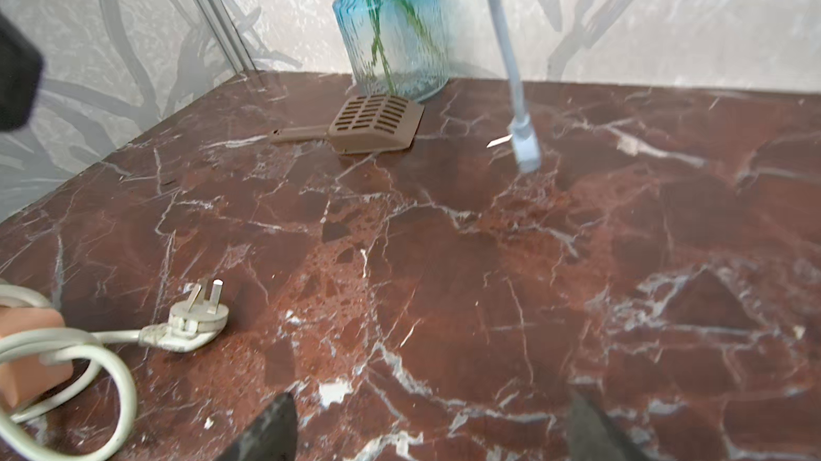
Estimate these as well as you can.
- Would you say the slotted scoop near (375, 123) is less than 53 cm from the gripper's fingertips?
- Yep.
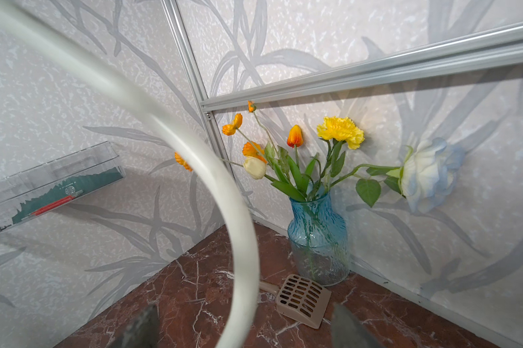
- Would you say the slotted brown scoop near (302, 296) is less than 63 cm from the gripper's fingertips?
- Yep.
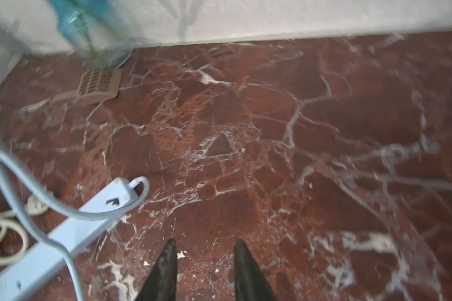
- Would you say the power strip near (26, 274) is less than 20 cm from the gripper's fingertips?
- Nope.
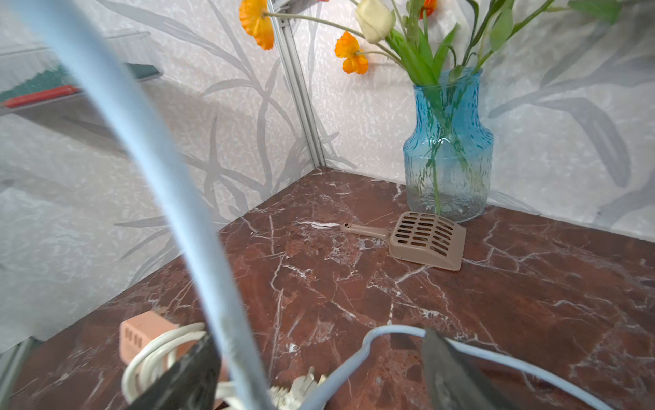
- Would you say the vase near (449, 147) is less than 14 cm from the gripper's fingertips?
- Nope.
